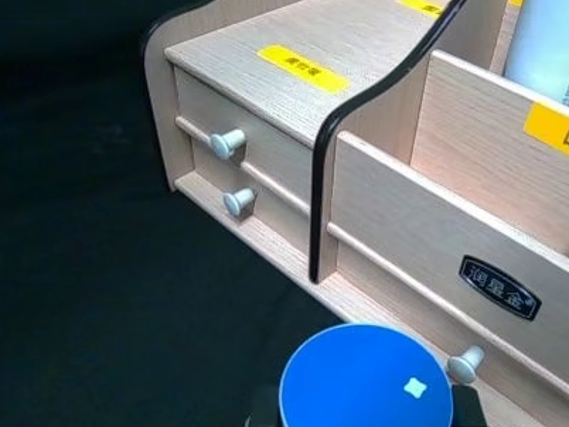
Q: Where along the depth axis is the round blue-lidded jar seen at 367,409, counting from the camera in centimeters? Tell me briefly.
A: It's about 14.6 centimetres away.
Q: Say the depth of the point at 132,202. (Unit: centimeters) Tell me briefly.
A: 31.5 centimetres or so.
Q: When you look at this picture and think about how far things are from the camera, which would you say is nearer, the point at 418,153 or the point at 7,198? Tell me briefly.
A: Looks like the point at 418,153.
